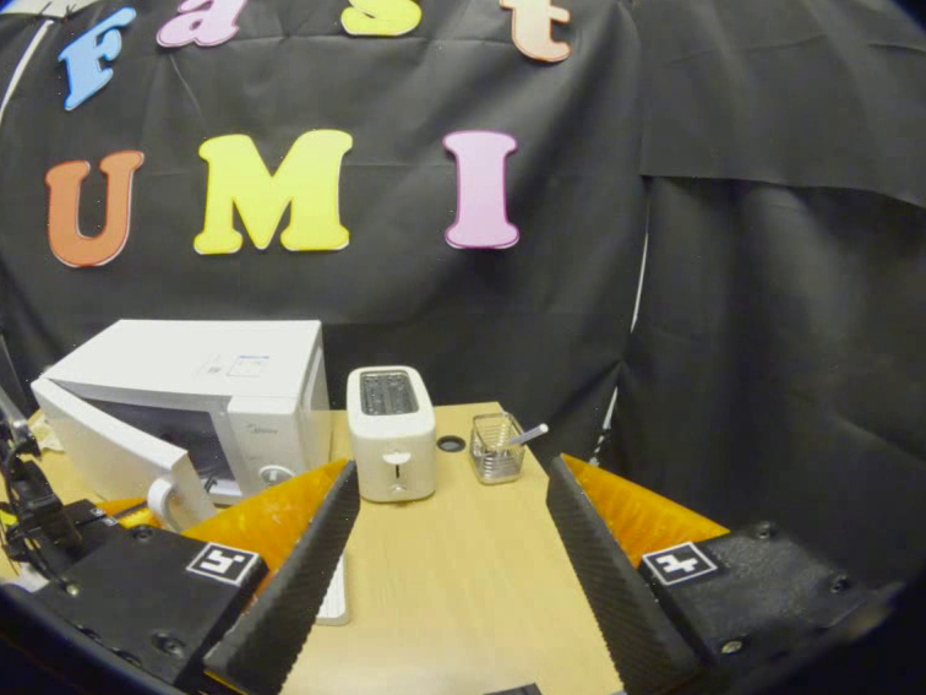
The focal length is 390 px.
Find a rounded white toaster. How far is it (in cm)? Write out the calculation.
Pixel: (391, 433)
Edges: (350, 436), (435, 432)
Span in the image = √((435 - 350)² + (436 - 432)²) = 85 px
Actual span ≈ 11.8 cm
Distance = focal length · actual span / span in the image = 390 · 11.8 / 85 = 54.1 cm
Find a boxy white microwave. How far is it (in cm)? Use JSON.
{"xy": [210, 402], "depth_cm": 39.5}
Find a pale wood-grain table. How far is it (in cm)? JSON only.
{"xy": [448, 598], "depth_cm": 36.1}
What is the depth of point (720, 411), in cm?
65.4
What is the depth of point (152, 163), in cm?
65.2
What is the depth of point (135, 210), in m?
0.67
